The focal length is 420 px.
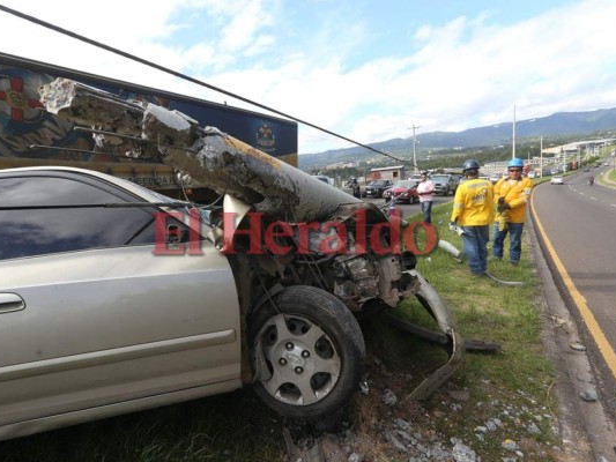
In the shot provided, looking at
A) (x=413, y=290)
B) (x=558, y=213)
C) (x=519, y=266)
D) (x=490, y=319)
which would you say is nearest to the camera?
(x=413, y=290)

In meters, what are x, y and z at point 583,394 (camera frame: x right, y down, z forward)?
(1.88, 1.12, 2.95)

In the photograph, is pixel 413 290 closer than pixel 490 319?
Yes

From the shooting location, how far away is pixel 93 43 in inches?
75.0

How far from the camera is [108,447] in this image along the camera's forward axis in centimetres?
219

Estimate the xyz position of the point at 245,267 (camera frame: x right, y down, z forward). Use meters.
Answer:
(-0.37, 0.21, 2.48)

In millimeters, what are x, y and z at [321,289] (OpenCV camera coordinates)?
(82, 353, 2555)

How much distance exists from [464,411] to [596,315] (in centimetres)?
264

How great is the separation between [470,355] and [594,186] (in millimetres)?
48602

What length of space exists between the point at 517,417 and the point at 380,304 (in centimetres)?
108

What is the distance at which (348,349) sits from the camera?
7.48 ft

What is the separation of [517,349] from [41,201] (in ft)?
11.9

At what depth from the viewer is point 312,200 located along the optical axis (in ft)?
9.34

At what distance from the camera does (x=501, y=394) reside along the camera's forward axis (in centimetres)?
290

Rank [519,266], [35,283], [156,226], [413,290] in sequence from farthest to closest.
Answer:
[519,266], [413,290], [156,226], [35,283]

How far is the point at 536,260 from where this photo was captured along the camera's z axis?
23.4 ft

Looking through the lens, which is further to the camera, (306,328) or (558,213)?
(558,213)

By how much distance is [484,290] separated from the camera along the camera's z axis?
5.13m

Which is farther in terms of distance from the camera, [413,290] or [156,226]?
[413,290]

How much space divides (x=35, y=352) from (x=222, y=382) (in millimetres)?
906

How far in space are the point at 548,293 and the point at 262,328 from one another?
4218 mm

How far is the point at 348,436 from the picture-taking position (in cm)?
246

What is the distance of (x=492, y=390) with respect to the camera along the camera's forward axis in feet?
9.62
